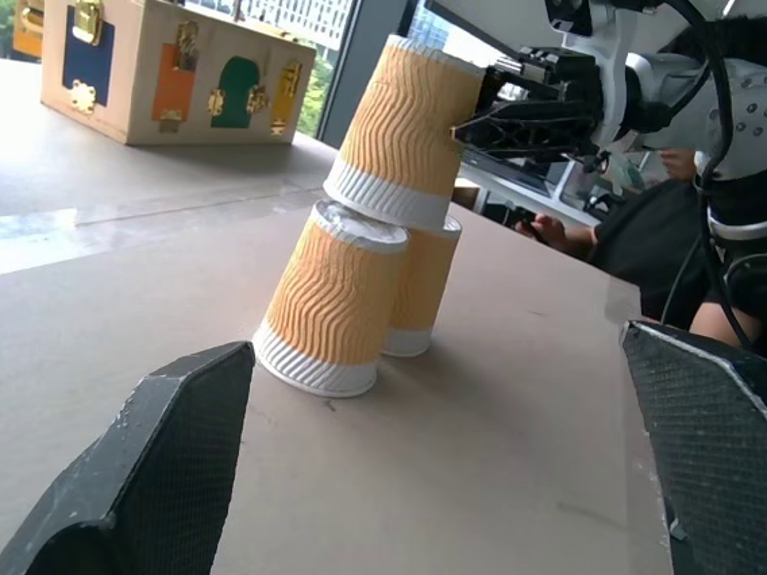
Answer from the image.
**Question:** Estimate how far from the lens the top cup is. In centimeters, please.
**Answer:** 28.5

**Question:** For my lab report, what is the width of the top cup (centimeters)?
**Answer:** 6.0

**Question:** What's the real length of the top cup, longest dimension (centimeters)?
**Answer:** 9.0

